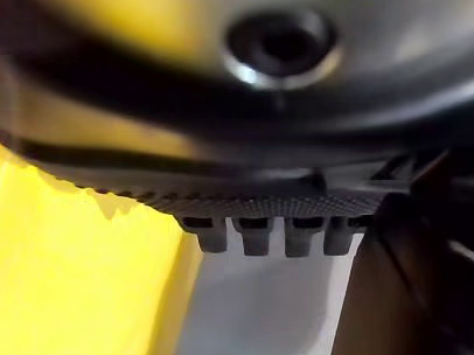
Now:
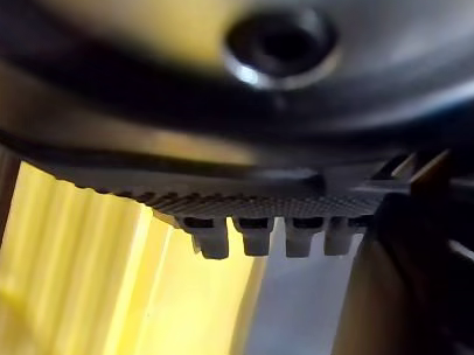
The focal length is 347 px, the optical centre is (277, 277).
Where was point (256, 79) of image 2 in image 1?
moved
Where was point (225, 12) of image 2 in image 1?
moved
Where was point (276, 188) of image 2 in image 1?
on the gripper
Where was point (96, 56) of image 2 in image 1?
on the gripper
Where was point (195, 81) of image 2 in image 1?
on the gripper
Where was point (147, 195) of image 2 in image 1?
on the gripper
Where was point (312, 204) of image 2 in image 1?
on the gripper
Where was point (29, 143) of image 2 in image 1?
on the gripper
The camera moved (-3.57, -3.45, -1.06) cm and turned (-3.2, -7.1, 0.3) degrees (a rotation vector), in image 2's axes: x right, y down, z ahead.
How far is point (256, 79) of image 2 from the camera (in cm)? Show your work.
In image 1: it moved, so can't triangulate
Depth by eye ≈ 4.4 cm
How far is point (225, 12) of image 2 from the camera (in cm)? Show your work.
In image 1: it moved, so can't triangulate
Depth by eye ≈ 3.9 cm
